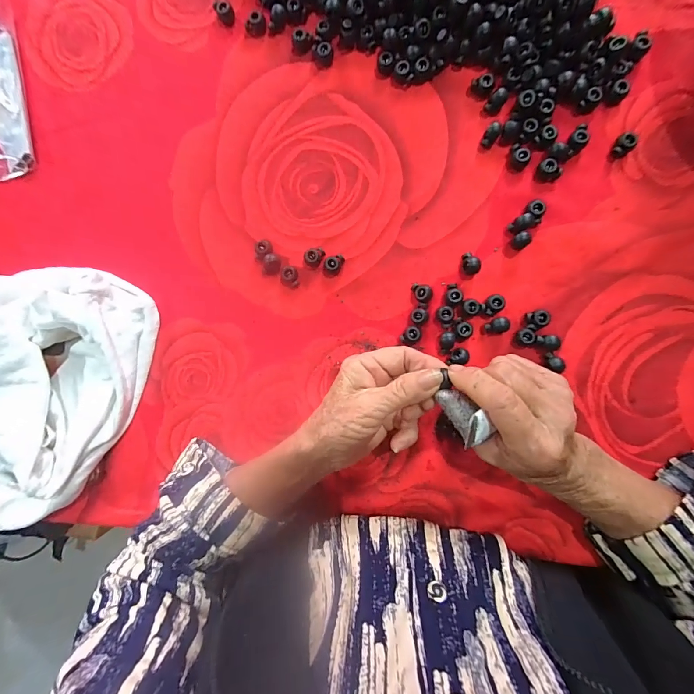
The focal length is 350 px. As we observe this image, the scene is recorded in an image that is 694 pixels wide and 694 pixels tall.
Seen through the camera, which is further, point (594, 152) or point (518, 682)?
point (594, 152)

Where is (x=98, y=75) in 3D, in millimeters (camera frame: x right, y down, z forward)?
(-235, -257, 328)

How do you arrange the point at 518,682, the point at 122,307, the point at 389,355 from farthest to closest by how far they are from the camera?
the point at 122,307
the point at 389,355
the point at 518,682

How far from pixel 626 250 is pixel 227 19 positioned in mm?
409

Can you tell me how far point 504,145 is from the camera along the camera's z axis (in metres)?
0.297

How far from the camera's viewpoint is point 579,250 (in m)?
0.294

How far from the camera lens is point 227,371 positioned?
1.064ft

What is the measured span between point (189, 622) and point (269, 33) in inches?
19.13

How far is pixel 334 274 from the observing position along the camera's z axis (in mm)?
316

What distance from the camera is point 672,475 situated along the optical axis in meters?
0.283

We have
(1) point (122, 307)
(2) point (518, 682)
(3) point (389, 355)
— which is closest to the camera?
(2) point (518, 682)

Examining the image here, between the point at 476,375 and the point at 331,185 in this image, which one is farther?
the point at 331,185

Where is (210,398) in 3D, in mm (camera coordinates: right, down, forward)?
(-128, 48, 324)

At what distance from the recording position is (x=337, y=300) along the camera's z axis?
0.317 m

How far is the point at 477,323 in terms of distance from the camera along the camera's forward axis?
0.304 meters

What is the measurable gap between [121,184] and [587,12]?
1.368 feet

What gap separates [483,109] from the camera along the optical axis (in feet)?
0.978

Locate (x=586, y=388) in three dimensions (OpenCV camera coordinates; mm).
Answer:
(203, 35, 293)

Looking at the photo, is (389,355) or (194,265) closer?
(389,355)

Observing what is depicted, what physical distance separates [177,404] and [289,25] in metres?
0.360

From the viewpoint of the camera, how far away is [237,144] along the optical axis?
12.65 inches

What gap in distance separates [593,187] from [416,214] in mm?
149

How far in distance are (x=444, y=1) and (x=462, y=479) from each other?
39.3cm
